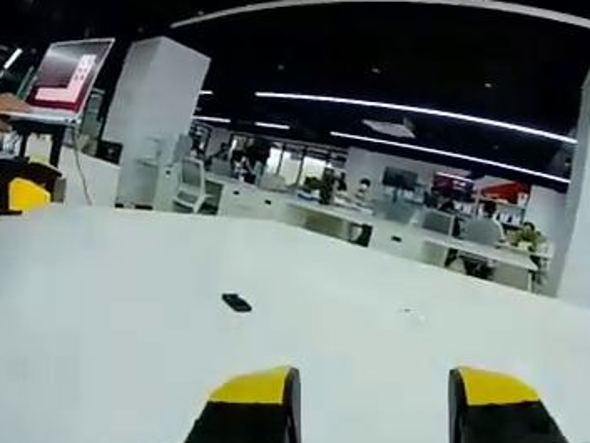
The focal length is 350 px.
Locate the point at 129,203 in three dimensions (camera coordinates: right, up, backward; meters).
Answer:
(-2.112, 0.222, -4.103)

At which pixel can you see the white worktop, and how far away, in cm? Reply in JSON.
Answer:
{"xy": [94, 358], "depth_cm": 21.0}

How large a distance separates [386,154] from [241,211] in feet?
7.53

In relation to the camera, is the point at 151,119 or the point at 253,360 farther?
the point at 151,119

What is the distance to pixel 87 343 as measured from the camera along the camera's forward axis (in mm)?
226

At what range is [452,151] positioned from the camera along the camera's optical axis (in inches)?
154.75

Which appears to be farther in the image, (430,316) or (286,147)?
(286,147)

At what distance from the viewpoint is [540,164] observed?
11.324 ft

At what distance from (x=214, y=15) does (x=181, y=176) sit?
5.886ft

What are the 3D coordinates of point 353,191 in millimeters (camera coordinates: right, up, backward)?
(741, 385, -4441)

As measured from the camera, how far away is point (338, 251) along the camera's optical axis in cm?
90.9

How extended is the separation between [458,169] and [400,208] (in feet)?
3.27

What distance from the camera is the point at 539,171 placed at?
136.33 inches

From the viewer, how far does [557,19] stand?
62.65 inches

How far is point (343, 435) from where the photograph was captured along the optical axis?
193 mm

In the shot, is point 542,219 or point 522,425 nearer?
point 522,425

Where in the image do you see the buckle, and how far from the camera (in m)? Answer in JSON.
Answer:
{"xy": [236, 303], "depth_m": 0.390}

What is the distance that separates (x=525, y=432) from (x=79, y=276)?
410 mm

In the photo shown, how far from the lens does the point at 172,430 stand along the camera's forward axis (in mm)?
168
